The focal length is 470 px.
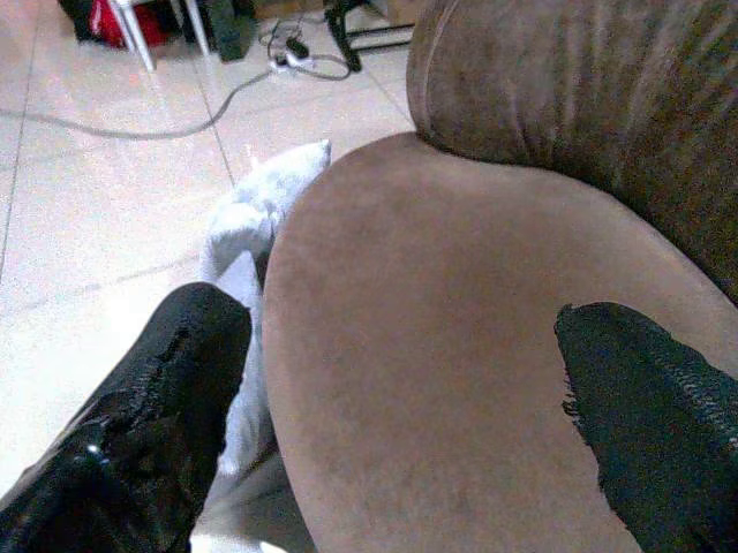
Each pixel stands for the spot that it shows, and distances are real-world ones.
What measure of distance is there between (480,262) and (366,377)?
0.600 ft

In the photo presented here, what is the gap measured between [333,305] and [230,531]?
1.507 ft

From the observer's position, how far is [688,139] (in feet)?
1.739

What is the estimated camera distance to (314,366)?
44.9cm

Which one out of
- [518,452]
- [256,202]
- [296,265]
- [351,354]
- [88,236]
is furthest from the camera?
[88,236]

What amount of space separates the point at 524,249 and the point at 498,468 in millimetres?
251

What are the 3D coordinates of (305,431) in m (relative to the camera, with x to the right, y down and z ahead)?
(-0.058, 0.142, 0.416)

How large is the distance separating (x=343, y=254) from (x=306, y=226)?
0.082m

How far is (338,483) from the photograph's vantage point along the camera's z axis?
1.260 ft

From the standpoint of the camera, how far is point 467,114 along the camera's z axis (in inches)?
25.06

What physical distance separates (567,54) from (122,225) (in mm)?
1062

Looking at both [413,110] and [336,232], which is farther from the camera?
[413,110]

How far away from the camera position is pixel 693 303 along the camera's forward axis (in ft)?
1.672

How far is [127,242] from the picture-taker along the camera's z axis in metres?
1.132

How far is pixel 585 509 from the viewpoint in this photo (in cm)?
36.0

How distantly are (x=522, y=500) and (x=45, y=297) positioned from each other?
1076mm

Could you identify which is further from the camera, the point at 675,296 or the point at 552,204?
the point at 552,204

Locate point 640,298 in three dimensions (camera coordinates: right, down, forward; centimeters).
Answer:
(29.0, 2.9, 50.3)

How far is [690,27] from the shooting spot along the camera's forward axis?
0.508 m

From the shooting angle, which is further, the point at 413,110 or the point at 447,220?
the point at 413,110

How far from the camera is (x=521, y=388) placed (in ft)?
1.370

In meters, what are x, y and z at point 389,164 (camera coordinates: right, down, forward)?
(0.026, -0.150, 0.656)

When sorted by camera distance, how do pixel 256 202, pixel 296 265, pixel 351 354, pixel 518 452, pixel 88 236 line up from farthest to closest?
pixel 88 236 → pixel 256 202 → pixel 296 265 → pixel 351 354 → pixel 518 452
